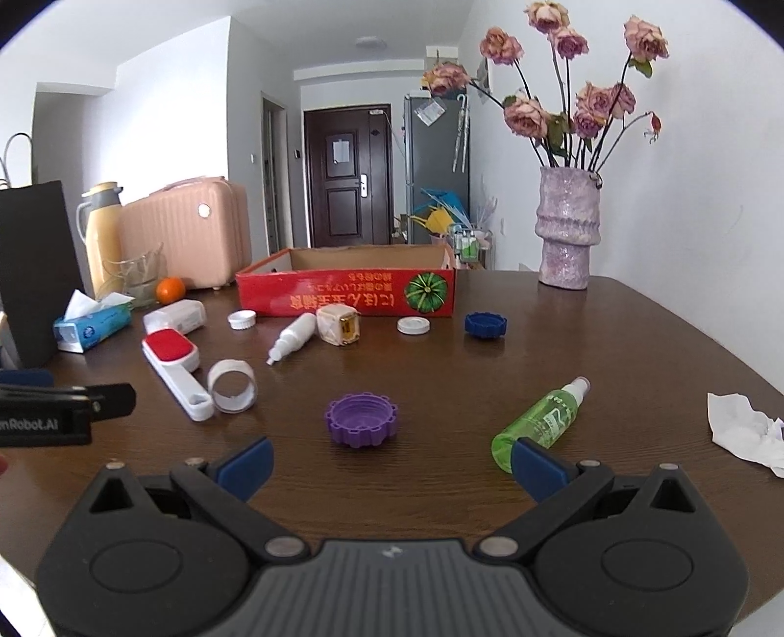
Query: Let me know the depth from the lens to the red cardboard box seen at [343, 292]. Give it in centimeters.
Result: 50.5 centimeters.
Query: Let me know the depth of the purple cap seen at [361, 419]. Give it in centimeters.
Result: About 27.7 centimeters from the camera.
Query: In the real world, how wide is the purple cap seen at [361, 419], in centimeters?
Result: 5.2 centimeters
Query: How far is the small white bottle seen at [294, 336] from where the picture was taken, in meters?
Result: Roughly 0.408 meters from the viewpoint.
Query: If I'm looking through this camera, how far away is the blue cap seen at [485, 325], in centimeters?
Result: 42.8 centimeters or so.
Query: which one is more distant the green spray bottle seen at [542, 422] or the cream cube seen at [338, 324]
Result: The cream cube lies farther out.
